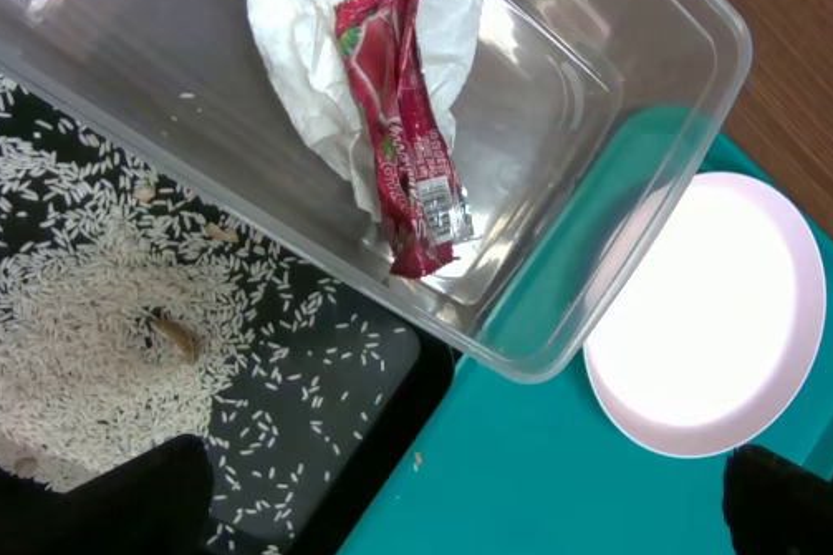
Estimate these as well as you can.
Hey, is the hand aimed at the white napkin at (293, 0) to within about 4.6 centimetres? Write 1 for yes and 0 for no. 0
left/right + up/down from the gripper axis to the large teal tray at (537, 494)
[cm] right by 4.3 centimetres, down by 20.9 centimetres
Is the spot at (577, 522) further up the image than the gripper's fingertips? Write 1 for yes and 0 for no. 0
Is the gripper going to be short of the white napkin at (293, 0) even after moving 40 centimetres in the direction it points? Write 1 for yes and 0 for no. 0
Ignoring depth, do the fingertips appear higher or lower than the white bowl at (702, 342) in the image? lower
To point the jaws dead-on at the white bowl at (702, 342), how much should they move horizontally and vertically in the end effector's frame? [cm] right by 15.9 centimetres, down by 13.1 centimetres
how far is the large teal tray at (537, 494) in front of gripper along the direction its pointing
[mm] 179 millimetres
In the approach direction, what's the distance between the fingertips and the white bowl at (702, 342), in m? 0.240 metres
